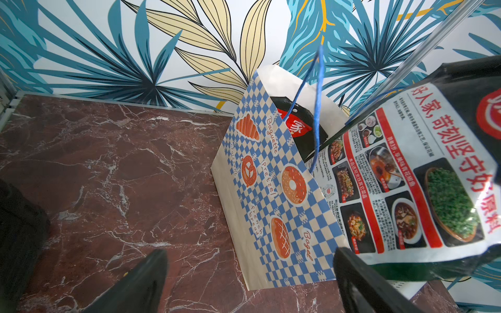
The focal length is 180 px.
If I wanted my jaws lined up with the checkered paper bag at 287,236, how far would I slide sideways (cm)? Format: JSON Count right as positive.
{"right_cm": 5.3}
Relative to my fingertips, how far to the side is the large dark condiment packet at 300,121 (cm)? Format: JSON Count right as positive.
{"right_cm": 9.9}
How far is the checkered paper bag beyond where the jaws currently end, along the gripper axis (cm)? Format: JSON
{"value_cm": 10.9}
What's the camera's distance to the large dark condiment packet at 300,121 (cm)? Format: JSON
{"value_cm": 34.5}
